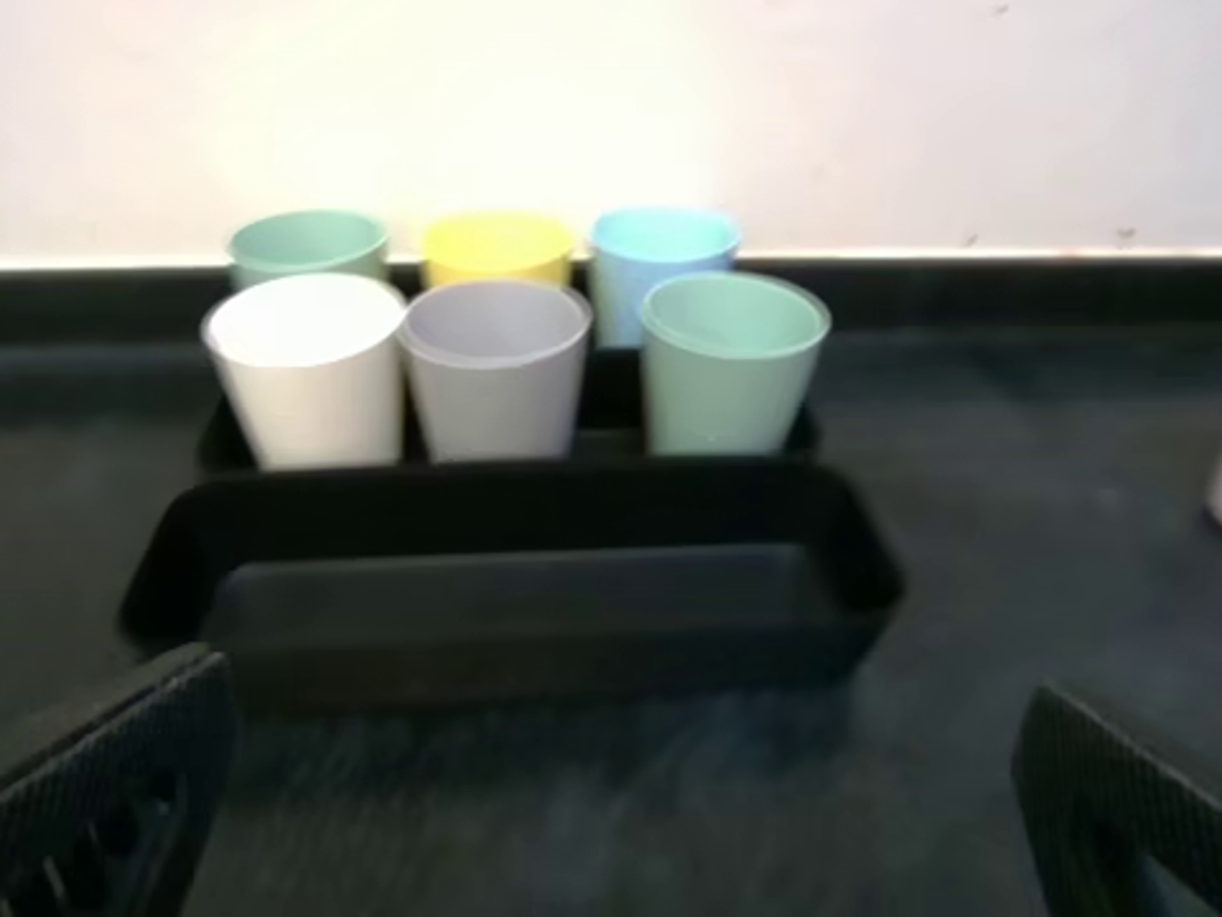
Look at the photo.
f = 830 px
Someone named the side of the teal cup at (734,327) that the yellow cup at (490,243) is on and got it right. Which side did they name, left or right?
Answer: Left
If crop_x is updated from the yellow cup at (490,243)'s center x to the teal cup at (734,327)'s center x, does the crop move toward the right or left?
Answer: Right
